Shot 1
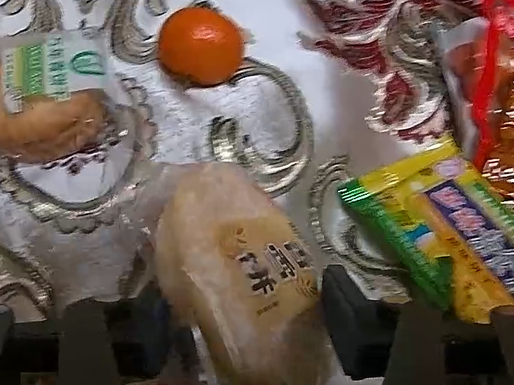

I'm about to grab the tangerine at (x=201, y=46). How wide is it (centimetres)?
3.6 centimetres.
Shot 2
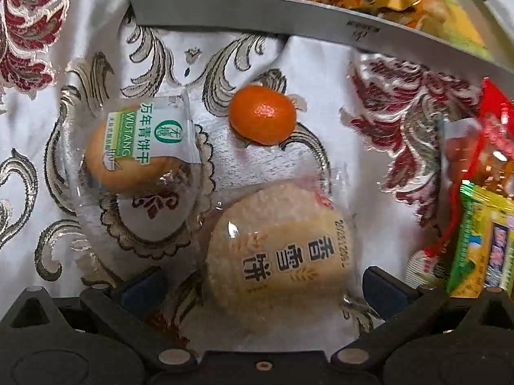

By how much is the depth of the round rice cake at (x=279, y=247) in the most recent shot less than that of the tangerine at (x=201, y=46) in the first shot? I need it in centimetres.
7.5 centimetres.
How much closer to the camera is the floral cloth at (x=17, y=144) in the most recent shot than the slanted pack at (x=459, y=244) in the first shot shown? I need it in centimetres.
5.4 centimetres.
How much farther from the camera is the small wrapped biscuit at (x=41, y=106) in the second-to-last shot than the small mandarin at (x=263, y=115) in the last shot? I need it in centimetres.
2.4 centimetres.
